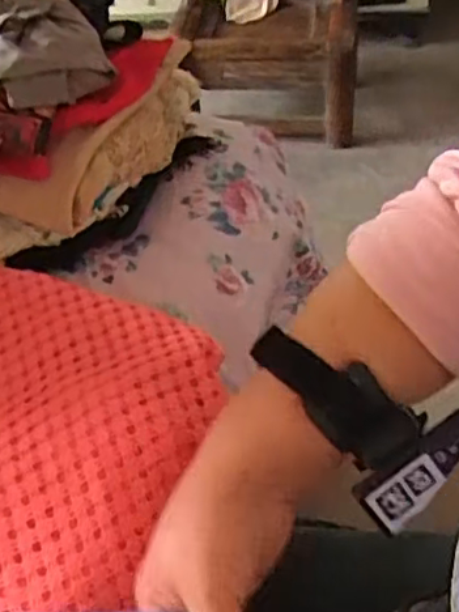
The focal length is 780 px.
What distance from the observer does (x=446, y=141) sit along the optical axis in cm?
164.9

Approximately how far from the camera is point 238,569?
14.38 inches

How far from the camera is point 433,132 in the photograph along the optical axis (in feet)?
5.33

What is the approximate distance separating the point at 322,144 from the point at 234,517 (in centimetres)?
125.7

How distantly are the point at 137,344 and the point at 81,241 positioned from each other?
0.14 metres

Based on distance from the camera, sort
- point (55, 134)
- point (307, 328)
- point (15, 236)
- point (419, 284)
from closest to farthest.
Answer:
1. point (419, 284)
2. point (307, 328)
3. point (55, 134)
4. point (15, 236)

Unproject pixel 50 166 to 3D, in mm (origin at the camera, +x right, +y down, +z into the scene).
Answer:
(-120, -93, 513)

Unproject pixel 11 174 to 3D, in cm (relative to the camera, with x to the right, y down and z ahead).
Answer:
(-14.8, -8.9, 51.9)

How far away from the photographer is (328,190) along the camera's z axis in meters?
1.45

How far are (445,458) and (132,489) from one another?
163mm

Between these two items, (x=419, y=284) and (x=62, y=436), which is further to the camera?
(x=62, y=436)

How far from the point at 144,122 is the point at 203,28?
994mm

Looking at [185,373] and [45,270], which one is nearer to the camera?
[185,373]

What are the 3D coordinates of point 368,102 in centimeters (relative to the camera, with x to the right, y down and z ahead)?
(27.8, -40.8, 153.0)

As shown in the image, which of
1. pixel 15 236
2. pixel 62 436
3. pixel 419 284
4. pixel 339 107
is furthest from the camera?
pixel 339 107

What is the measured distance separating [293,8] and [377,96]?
243 millimetres

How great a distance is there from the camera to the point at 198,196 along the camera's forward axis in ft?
2.00

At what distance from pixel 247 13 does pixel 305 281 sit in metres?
0.96

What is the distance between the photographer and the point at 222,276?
565mm

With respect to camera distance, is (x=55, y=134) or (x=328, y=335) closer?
(x=328, y=335)

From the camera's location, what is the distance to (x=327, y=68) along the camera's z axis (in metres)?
1.42

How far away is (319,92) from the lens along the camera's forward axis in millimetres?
1450

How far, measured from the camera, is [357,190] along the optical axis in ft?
4.81
